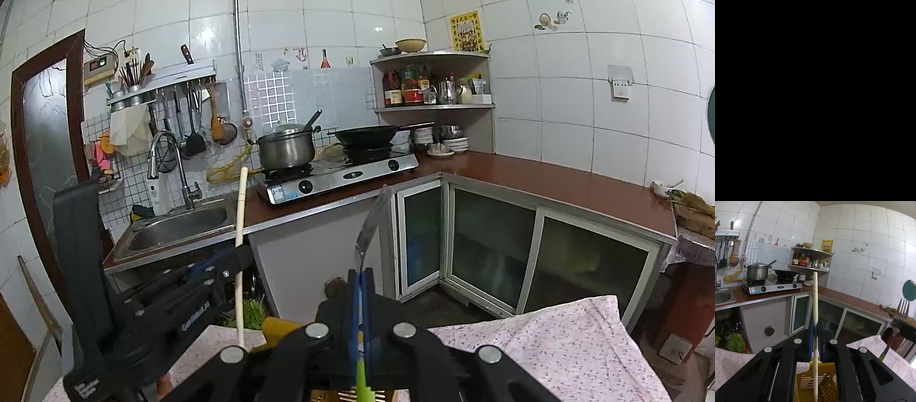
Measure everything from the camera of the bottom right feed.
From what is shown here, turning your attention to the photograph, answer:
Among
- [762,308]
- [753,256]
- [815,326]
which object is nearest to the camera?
[815,326]

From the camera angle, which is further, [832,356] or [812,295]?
[812,295]

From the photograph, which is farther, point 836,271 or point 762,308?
point 836,271

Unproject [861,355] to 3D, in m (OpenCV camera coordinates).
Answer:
(0.034, 0.040, 0.057)

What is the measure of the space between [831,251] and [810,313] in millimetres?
1194

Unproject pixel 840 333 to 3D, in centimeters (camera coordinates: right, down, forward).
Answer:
(32.3, 42.0, 116.8)

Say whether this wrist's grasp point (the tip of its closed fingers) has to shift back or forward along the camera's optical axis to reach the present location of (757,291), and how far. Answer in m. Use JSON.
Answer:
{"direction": "forward", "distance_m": 0.597}

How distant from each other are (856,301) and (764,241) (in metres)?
1.563

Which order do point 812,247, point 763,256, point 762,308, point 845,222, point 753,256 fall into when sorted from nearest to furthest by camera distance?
point 762,308, point 753,256, point 763,256, point 845,222, point 812,247

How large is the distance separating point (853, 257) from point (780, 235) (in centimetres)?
125.2

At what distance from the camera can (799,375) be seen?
13.8cm

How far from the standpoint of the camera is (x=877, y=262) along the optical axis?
1208mm

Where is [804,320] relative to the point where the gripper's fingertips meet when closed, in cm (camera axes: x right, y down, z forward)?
(-17.4, 26.2, 131.9)

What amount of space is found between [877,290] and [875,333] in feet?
2.422

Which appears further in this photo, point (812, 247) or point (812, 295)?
point (812, 247)

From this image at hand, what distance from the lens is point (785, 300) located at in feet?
3.540

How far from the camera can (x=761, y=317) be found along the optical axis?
846mm

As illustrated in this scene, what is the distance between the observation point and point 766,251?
1.101 metres

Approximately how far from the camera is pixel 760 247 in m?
0.984

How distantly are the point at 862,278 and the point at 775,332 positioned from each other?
152.5cm

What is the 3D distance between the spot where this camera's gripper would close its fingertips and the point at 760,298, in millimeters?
758

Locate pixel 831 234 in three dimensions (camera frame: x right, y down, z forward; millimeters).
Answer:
(312, -1314, 1520)

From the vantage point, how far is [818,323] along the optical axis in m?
0.110

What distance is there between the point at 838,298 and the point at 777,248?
118.4 cm

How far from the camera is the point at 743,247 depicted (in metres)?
0.777

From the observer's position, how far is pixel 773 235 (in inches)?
41.73

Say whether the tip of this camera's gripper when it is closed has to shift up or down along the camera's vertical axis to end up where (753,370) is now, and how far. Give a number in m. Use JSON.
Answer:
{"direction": "down", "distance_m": 0.017}
